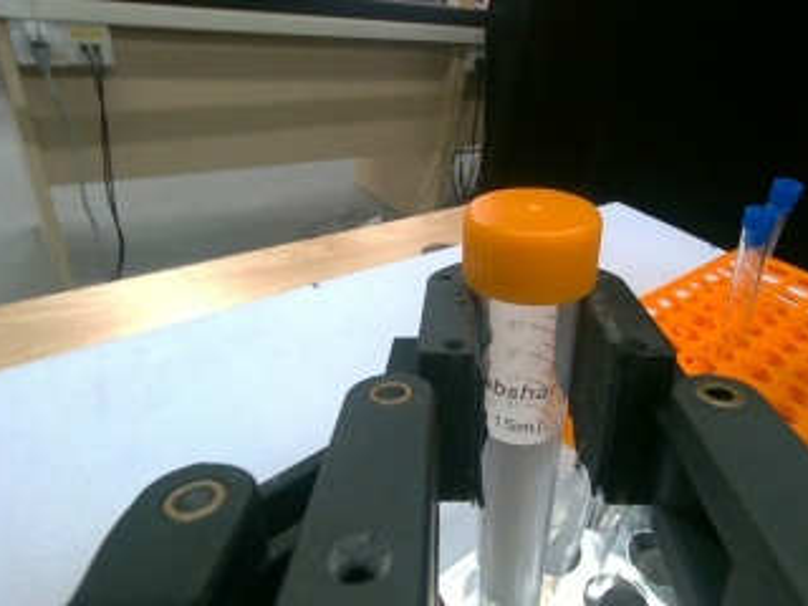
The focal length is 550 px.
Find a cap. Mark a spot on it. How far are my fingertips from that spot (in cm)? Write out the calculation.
Where the fingertips would meet: pixel (510, 339), depth ~ 11.4 cm
Cap: pixel (534, 228), depth ~ 8.5 cm
Forward = object depth - fingertip depth = 8.5 - 11.4 = -2.9 cm
Right of the fingertips ~ 0.1 cm
Down from the fingertips ~ -1.9 cm
Straight-line distance = sqrt(forward**2 + right**2 + down**2) = sqrt((-2.9)**2 + 0.1**2 + (-1.9)**2) = 3.5 cm
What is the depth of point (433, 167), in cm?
192.7
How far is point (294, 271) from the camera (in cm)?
45.5
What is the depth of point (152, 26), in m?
1.222
